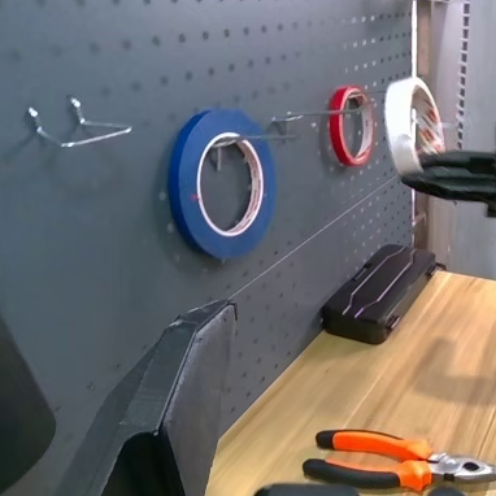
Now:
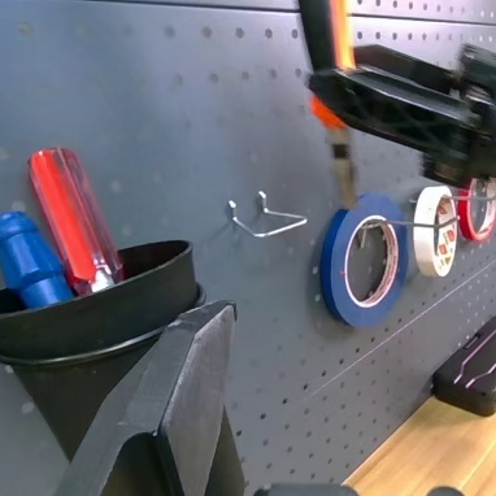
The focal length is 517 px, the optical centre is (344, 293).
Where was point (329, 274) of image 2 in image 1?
[178, 199]
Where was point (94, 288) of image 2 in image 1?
out of view
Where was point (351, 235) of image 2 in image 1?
[201, 154]
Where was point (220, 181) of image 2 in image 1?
[9, 82]
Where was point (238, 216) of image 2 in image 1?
[43, 127]
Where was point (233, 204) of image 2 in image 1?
[33, 112]
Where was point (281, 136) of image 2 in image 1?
[91, 32]
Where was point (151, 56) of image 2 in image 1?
out of view
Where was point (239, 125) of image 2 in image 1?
[26, 10]
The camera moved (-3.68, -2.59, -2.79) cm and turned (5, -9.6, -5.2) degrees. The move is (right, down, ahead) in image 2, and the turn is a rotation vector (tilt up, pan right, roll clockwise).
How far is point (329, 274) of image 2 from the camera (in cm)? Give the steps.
In image 1: (178, 199)
Lens distortion: small
With the camera's turn undone = (178, 199) rotated by (-5, 9.6, 5.2) degrees = (278, 238)
Parallax in x = 278 - 329 = -51 px
Pixels from centre = 278 - 344 = -66 px
Depth = (focal length * move right - pixels from centre * move ahead) / parallax = (517 * (-3.68) - (-66) * (-2.79)) / (-51) = (-1902.56 - 184.14) / (-51) = -2086.7 / (-51) = 40.9 cm
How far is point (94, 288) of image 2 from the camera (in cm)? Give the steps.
In image 1: out of view, so can't triangulate
Estimated depth ~ 22.5 cm
